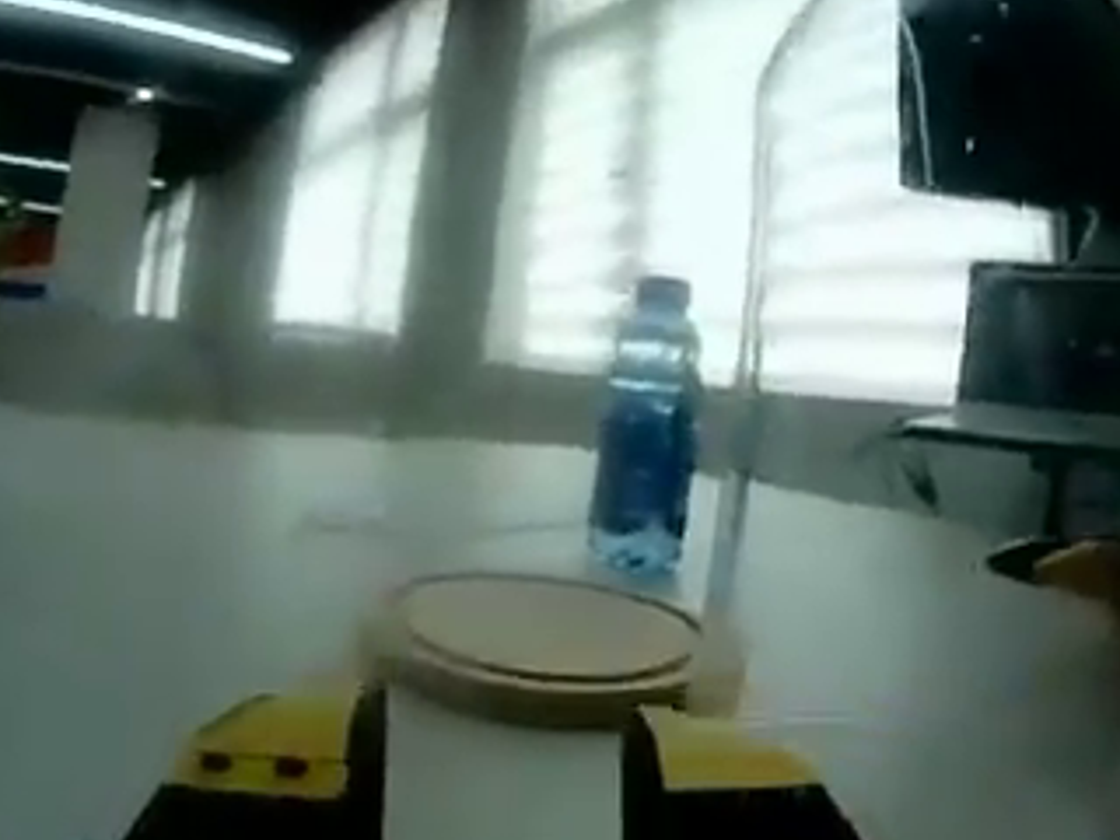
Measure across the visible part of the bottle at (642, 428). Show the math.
True size ≈ 6.7 cm
Edges: (600, 423), (693, 434)
Apparent size = √((693 − 600)² + (434 − 423)²) = 94 px
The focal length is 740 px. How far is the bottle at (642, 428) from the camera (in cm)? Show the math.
Depth = focal length × true size / apparent size = 740 × 6.7 / 94 = 52.7 cm
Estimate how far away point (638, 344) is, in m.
0.520
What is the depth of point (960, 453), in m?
0.879
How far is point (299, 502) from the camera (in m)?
0.667
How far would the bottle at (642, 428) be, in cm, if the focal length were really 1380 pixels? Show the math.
Depth = focal length × true size / apparent size = 1380 × 6.7 / 94 = 98.4 cm
